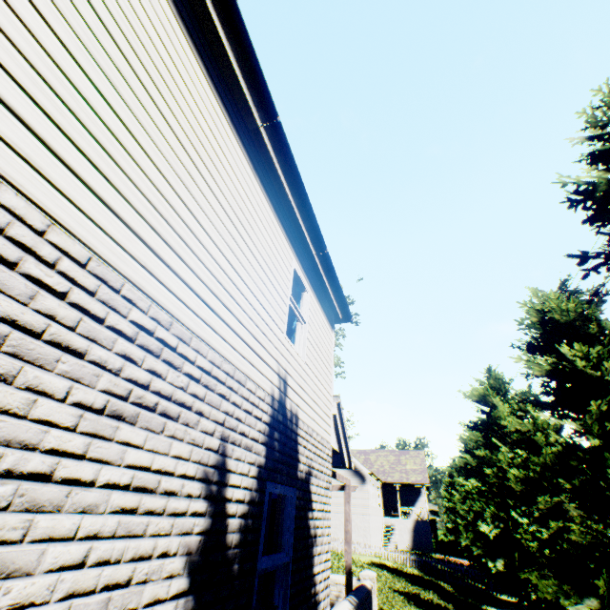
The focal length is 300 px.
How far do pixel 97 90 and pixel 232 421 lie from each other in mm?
2857

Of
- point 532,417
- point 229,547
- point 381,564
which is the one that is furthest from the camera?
point 381,564

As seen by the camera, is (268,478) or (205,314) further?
(268,478)

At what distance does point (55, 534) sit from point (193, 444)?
3.39ft

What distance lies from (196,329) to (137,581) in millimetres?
1695

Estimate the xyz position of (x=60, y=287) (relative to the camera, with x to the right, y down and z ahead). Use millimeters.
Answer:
(-1319, -95, 1646)

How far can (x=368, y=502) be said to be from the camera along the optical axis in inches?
1075

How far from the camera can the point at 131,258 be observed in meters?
2.11

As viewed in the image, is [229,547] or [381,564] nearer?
[229,547]

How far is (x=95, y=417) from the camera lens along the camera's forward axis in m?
1.74

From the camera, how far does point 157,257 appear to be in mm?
2354

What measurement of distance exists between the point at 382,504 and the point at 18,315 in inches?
1727

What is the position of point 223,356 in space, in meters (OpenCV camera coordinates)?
(-0.81, 0.52, 3.04)

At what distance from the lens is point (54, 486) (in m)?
1.50

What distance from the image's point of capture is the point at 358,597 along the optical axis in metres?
6.93

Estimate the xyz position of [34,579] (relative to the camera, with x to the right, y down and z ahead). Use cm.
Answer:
(-122, 125, 138)

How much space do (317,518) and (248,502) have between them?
2596 mm

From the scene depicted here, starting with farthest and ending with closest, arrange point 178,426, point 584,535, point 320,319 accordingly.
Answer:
1. point 584,535
2. point 320,319
3. point 178,426

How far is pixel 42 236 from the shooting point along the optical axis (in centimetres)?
159

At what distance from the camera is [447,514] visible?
169 feet

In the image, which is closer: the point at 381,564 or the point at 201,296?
the point at 201,296

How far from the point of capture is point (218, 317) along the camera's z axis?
3.04 m

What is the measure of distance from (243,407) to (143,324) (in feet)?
5.13
